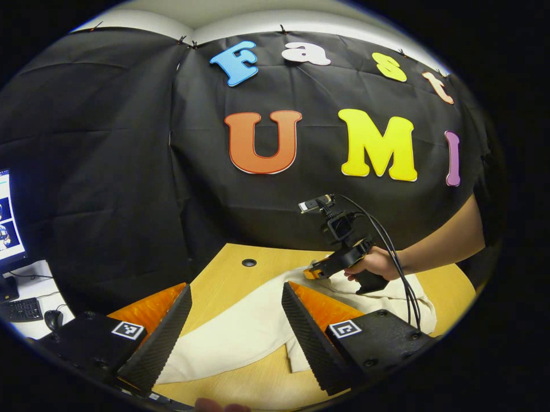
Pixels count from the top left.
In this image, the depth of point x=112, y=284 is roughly 20in.
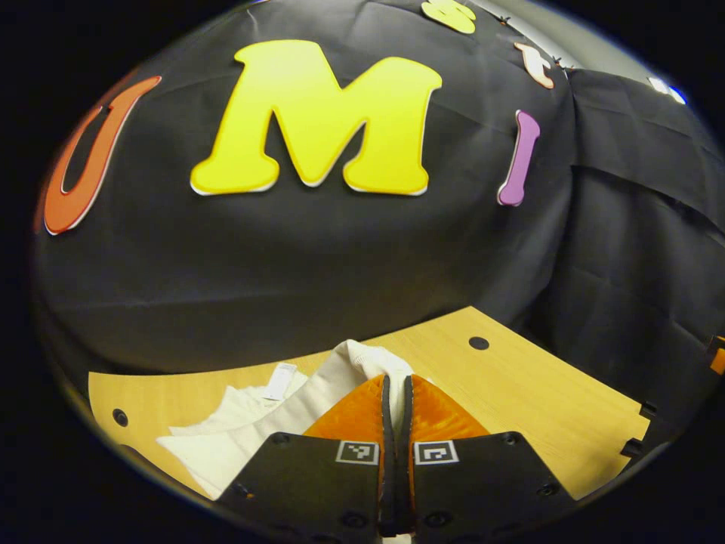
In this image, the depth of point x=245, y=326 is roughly 15in.
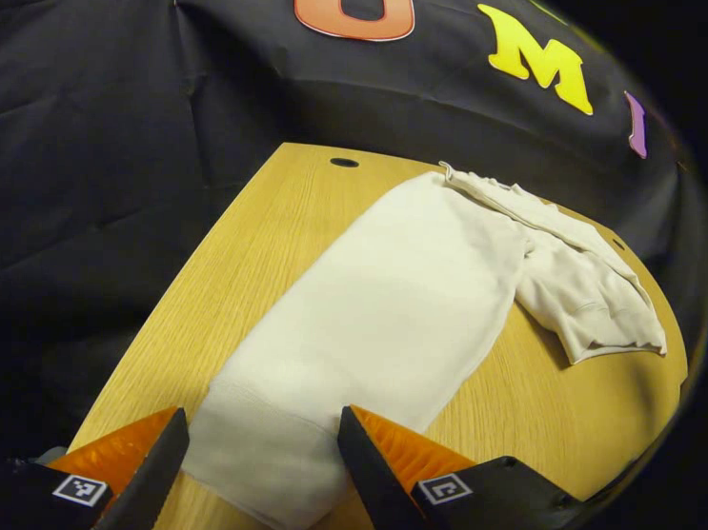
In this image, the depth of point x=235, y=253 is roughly 9in.
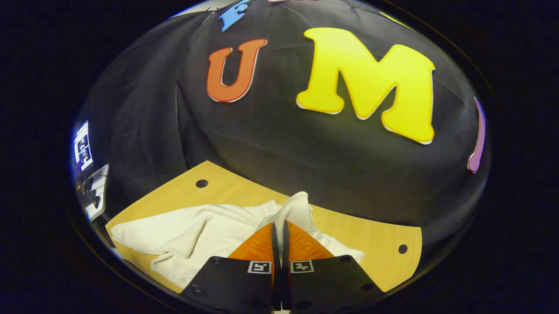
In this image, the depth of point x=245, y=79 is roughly 15in.
